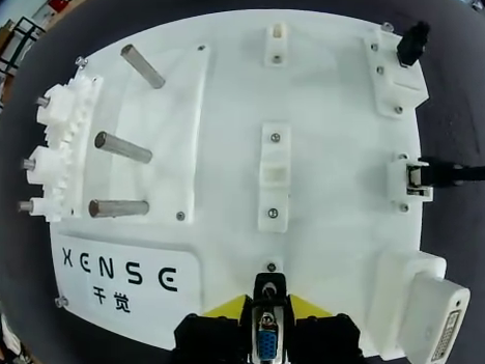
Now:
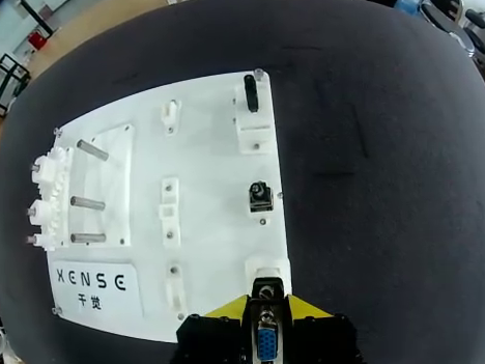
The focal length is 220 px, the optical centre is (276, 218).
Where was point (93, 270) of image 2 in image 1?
[122, 256]
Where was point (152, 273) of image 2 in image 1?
[231, 270]
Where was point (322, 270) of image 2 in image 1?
hidden
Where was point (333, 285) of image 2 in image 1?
hidden
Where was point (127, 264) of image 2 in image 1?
[185, 253]
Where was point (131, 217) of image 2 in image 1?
[198, 177]
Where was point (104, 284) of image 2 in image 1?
[138, 279]
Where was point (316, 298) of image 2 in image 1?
hidden
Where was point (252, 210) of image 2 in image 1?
[408, 190]
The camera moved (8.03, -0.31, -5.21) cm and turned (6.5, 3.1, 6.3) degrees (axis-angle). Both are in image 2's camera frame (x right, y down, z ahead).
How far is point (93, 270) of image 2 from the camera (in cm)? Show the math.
Match in image 1: (122, 256)
Lens distortion: too large to triangulate
Depth by eye ~ 15.9 cm
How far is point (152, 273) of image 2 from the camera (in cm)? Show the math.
Match in image 1: (231, 270)
Lens distortion: too large to triangulate
Depth by eye ~ 16.6 cm
